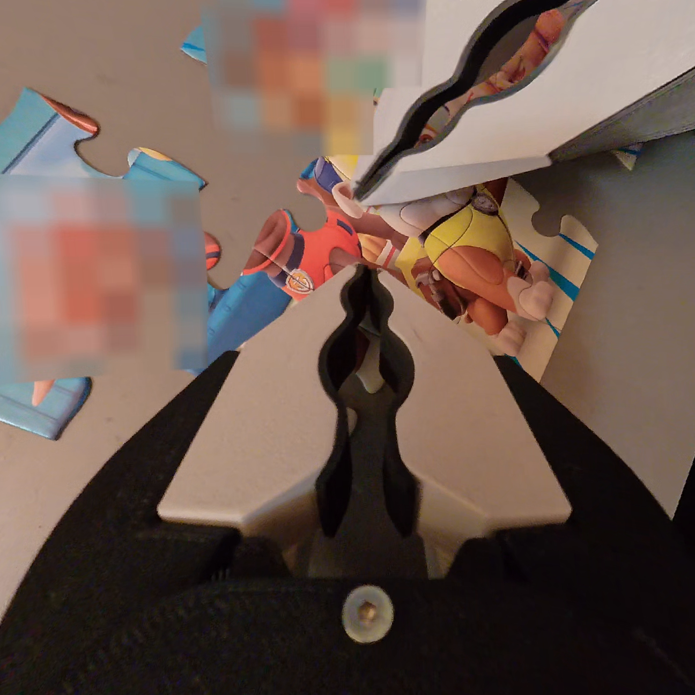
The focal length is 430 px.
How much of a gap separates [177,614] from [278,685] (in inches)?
0.56

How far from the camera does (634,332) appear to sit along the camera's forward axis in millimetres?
180

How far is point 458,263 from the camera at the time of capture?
163 mm

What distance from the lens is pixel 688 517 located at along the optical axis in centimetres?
18.4

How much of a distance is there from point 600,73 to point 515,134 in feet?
0.074

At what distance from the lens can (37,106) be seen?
0.438ft

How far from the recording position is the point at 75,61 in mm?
137

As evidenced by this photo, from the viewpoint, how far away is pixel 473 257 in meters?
0.165

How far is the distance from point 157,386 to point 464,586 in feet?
0.356

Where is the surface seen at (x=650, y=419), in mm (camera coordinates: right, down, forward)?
(130, 30, 177)

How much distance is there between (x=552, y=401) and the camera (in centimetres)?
8.3

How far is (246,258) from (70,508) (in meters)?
0.092

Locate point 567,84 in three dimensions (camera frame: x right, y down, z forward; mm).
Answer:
(55, -65, 99)

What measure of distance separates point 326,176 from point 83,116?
77 millimetres

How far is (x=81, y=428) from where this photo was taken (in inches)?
5.08

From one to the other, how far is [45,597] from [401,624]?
0.045m

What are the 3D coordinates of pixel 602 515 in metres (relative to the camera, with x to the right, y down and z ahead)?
(0.039, 0.025, 0.064)

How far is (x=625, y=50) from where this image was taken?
0.298 feet
